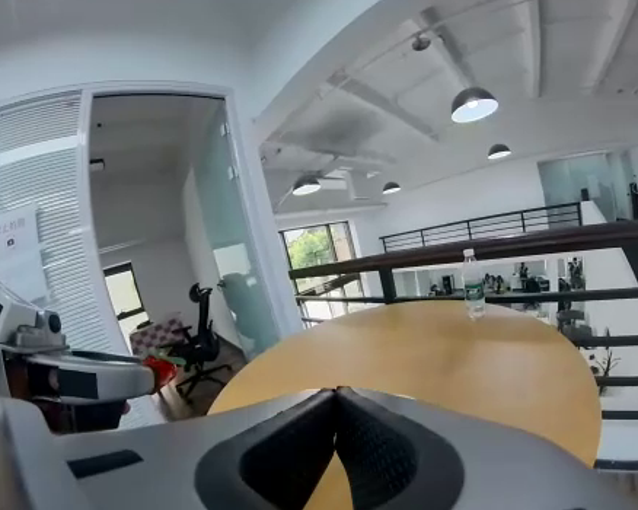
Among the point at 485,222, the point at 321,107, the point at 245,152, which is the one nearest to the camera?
the point at 245,152

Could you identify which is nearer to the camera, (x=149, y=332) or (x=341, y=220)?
(x=149, y=332)

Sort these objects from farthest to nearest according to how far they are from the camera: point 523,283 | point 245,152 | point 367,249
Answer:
point 367,249 > point 523,283 > point 245,152

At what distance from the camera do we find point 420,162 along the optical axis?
5.635 meters

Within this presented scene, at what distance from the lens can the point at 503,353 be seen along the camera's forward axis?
1.281ft

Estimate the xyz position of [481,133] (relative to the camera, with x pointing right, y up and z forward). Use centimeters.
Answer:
(387.6, 311.8, 429.0)

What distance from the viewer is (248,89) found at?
1.506 metres

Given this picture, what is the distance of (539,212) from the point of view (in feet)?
12.442

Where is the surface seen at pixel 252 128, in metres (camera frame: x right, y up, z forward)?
(-0.491, 0.923, 1.506)

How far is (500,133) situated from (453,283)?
399.8 cm

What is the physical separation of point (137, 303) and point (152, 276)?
0.543m

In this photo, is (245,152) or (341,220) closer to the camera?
(245,152)

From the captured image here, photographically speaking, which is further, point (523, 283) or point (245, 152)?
point (523, 283)

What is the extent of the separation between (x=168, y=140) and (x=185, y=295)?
8.411 feet

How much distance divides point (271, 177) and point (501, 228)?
5.705 metres

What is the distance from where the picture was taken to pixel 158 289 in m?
3.464

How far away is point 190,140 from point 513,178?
6.420 metres

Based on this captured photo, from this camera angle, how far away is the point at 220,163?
160.5 cm

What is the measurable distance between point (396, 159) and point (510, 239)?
243.22 inches

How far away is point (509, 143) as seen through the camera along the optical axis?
3.912 m

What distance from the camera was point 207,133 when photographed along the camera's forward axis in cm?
172.9

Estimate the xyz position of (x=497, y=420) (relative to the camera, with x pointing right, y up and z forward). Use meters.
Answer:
(0.294, -0.271, 0.235)

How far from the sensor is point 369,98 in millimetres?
3354
